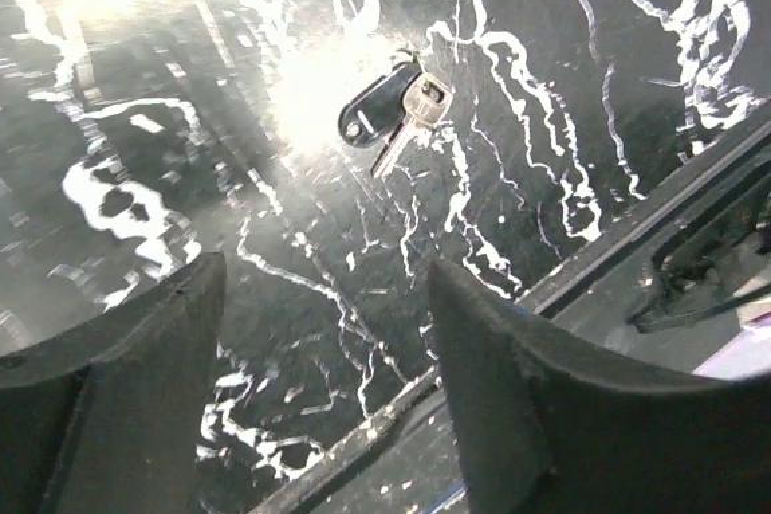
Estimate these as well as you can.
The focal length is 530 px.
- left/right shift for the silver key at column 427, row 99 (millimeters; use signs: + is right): 46
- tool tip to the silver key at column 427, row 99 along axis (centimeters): 11.4
